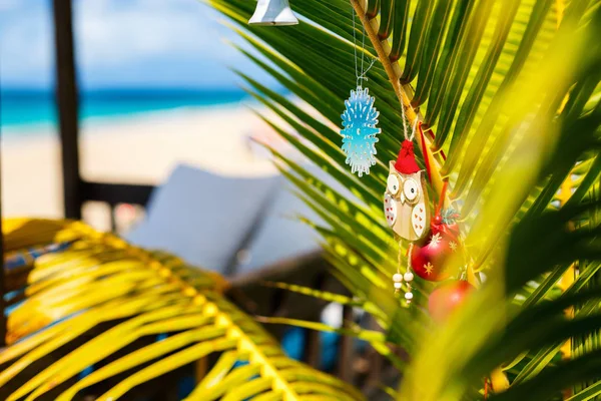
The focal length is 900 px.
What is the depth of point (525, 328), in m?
0.652
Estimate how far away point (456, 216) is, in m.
0.890
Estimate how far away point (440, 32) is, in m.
0.839
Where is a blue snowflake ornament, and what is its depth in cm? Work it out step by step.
Position in the image: (360, 130)
Edges: (360, 86), (360, 175)
Span in the image = 175 - 86 = 89 px
Real span ~ 9.2 cm
Distance = focal length * real span / span in the image = 900 * 9.2 / 89 = 93.0 cm
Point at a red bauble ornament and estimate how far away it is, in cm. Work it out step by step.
Position in the image: (437, 245)
Edges: (427, 279), (446, 183)
Span in the image = sqrt((446 - 427)**2 + (279 - 183)**2) = 98 px
Real span ~ 9.6 cm
Distance = focal length * real span / span in the image = 900 * 9.6 / 98 = 88.2 cm
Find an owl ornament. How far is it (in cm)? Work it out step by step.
Position in the image: (406, 207)
Edges: (406, 140), (408, 303)
Span in the image = sqrt((408 - 406)**2 + (303 - 140)**2) = 163 px
Real span ~ 16.4 cm
Distance = focal length * real span / span in the image = 900 * 16.4 / 163 = 90.6 cm
